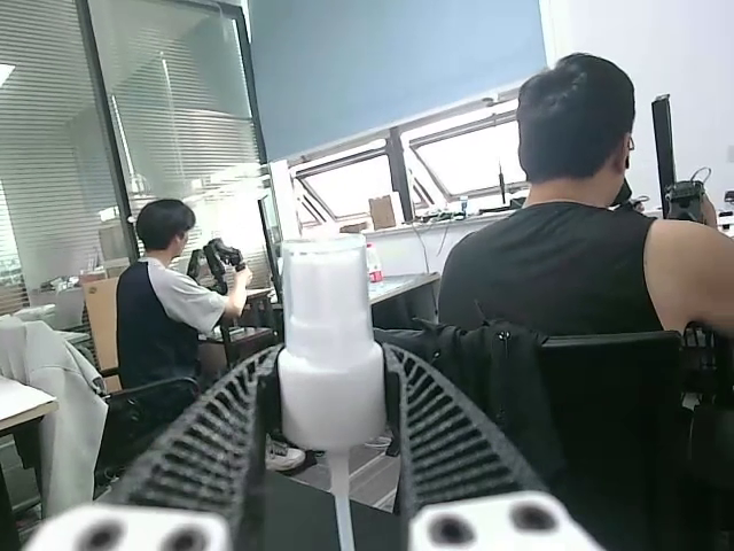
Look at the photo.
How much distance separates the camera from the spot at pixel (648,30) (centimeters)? 188.8cm
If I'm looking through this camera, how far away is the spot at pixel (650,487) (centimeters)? 63.3cm
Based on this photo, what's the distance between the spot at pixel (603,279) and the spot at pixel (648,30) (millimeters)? 1685mm
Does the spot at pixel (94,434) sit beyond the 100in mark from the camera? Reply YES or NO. NO
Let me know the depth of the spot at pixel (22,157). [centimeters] 251.9cm
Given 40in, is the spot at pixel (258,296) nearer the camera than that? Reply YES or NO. NO
